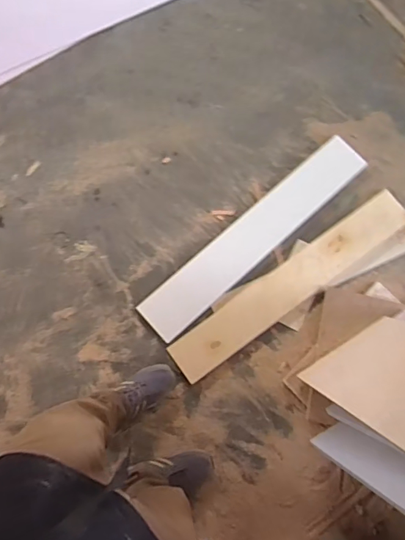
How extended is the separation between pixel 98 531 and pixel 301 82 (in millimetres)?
1556

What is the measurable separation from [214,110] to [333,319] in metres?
0.805

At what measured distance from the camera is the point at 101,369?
1.385m

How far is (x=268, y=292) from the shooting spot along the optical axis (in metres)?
1.442

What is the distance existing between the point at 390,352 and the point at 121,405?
2.473ft

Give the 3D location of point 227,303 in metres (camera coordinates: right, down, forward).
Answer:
(0.078, 0.106, 1.443)

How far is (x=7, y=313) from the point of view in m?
1.393

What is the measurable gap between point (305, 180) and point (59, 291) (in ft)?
2.843

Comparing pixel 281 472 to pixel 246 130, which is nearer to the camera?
pixel 281 472

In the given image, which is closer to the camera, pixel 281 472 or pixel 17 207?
pixel 281 472

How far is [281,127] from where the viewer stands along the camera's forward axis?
1594 millimetres

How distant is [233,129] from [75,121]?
1.741 feet

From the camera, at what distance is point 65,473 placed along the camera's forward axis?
1.837 ft

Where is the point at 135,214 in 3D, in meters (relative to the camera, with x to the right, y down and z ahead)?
(-0.217, -0.178, 1.494)

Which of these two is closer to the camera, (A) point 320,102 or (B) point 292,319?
(B) point 292,319

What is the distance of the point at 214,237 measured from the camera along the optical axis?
4.863ft

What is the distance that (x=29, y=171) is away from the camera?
1.514m

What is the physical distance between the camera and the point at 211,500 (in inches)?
52.63

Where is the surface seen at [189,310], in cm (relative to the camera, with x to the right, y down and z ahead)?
(-4.1, 12.5, 142.8)

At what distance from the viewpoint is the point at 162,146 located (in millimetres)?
1564

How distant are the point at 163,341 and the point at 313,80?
104.7 centimetres
